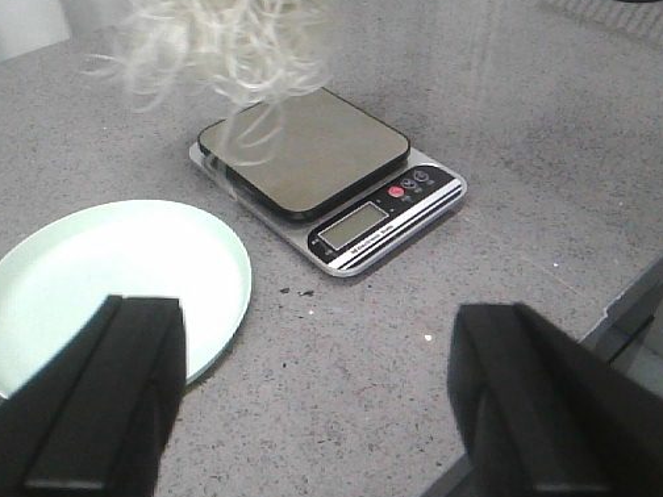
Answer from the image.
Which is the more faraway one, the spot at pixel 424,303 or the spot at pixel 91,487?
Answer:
spot at pixel 424,303
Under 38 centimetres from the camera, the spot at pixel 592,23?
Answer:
no
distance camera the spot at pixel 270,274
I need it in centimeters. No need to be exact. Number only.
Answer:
47
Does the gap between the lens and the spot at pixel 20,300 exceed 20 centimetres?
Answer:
yes
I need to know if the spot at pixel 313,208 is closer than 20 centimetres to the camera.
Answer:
no
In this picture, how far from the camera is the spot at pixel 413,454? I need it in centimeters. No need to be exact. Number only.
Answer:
38
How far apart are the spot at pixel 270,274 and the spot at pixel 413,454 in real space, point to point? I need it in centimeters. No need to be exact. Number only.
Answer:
16
